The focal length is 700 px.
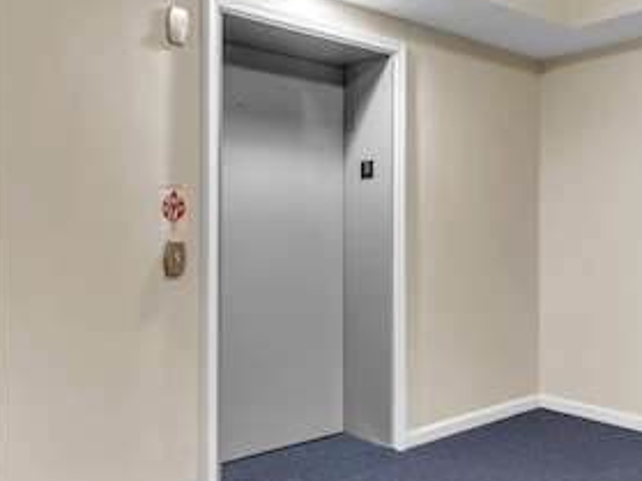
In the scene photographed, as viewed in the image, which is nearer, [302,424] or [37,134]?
[37,134]

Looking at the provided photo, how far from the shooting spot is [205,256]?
2972 millimetres

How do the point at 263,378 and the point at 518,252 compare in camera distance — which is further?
the point at 518,252

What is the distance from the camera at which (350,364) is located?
4.08 metres

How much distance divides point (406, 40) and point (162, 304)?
2.00m

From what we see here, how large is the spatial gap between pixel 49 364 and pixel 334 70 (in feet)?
7.61

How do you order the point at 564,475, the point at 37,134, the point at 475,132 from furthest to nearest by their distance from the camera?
the point at 475,132, the point at 564,475, the point at 37,134

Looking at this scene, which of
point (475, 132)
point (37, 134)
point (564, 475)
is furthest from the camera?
point (475, 132)

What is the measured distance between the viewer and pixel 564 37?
4.10 meters

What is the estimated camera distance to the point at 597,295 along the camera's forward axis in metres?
4.35

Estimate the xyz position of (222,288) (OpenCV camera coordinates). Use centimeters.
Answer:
(-51, 25, 362)

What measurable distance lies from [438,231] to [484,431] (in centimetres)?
122

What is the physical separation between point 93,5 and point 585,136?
3.08m

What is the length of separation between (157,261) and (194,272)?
0.18 metres

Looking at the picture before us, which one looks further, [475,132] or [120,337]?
[475,132]

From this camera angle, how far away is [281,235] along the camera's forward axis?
3.87 meters

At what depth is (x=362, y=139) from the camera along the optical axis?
3.97 metres

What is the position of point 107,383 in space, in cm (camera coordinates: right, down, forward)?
(-83, 55, 272)

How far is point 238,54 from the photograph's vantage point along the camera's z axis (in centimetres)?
368

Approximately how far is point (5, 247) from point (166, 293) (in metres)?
0.65

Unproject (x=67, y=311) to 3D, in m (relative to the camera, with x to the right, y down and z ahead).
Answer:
(-0.94, 0.27, 2.63)

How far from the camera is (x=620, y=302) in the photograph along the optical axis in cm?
424

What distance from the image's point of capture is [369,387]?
397cm
